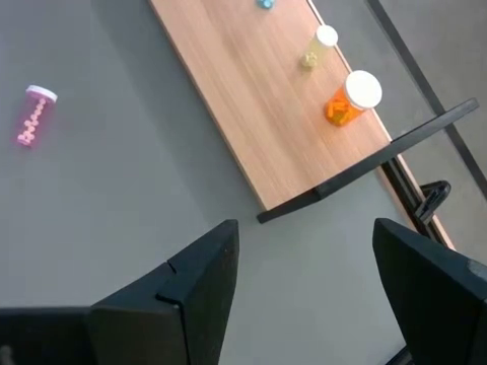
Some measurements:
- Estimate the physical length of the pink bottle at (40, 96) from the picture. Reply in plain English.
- Probably 2.5 inches.
